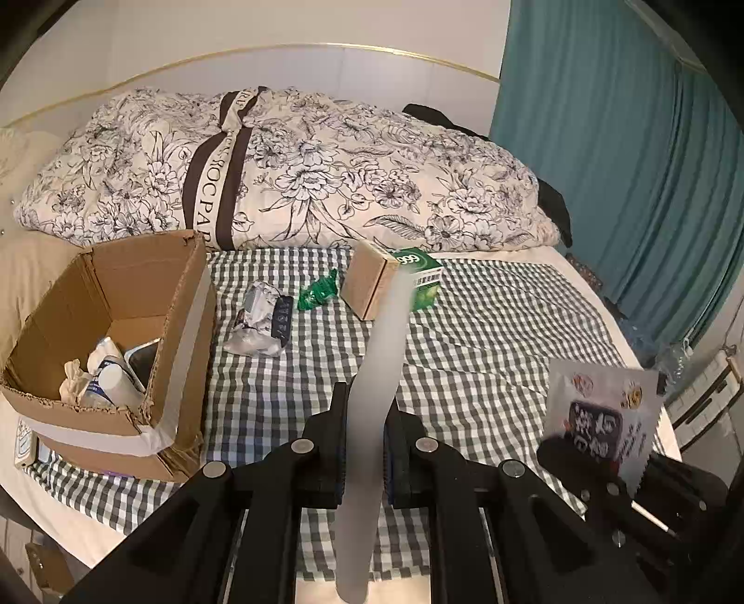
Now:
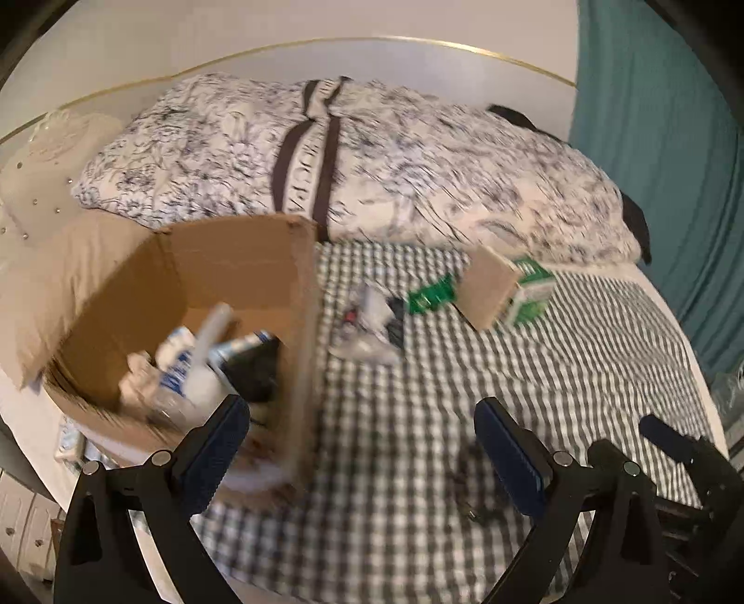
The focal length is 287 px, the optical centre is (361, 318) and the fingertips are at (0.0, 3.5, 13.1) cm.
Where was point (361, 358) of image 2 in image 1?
[250, 352]
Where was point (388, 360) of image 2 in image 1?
[274, 352]
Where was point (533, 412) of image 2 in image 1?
[414, 393]
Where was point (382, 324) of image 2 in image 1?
[266, 320]
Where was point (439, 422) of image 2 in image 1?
[317, 405]
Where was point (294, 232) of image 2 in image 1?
[188, 245]
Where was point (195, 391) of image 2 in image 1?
[108, 385]
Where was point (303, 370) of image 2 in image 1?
[183, 358]
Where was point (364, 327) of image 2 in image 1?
[246, 323]
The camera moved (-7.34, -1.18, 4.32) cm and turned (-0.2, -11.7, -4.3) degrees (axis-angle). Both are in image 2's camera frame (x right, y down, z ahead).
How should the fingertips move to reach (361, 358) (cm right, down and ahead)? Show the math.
Same point in image 1: (250, 352)
Lens distortion: too large to triangulate
Estimated depth ≈ 33.0 cm
Right of the camera = (x − centre x) × depth / focal length = (361 − 361) × 33.0 / 287 = 0.0 cm
Down from the camera = (y − centre y) × depth / focal length = (358 − 318) × 33.0 / 287 = 4.6 cm
Offset = (right, down, depth) − fingertips = (0.0, 4.6, 33.0) − (0.0, 3.5, 13.1) = (0.0, 1.1, 19.9) cm
Would closing now pinch that exact spot? no
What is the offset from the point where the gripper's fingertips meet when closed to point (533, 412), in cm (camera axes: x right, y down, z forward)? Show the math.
Same point in image 1: (414, 393)
Lens distortion: too large to triangulate
Estimated depth ≈ 27.7 cm
Right of the camera ≈ 19.9 cm
Down from the camera ≈ 10.9 cm
Offset = (right, down, depth) − fingertips = (19.9, 10.9, 27.7) − (0.0, 3.5, 13.1) = (19.9, 7.4, 14.6) cm
Would closing now pinch that exact spot? no
